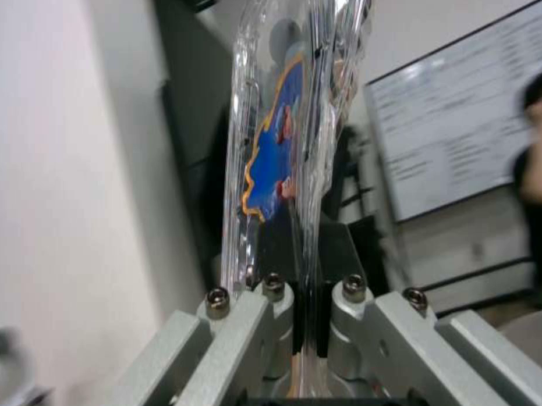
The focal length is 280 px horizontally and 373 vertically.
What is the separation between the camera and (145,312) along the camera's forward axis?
0.75 m

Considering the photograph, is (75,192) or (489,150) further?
(489,150)

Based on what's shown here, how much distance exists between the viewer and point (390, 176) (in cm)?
229.0

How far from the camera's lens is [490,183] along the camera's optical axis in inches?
84.11

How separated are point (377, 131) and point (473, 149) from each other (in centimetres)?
71.3

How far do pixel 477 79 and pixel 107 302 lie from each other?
8.407 ft

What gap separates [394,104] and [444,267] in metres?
1.24

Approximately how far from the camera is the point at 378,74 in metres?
2.29

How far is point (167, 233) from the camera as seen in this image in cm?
87.5

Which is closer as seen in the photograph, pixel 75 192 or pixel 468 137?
pixel 75 192

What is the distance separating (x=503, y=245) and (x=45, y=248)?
3136 millimetres

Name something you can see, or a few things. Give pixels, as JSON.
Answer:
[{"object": "takeout container", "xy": [283, 140]}]

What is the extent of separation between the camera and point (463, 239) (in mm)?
2494

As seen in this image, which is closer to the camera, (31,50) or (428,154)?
(31,50)

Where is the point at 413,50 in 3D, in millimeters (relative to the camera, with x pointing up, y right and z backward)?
(903, 1128, -2215)

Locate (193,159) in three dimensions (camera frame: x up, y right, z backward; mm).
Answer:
(93, -223, -818)

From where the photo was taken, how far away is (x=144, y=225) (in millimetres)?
797

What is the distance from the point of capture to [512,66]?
2.03m
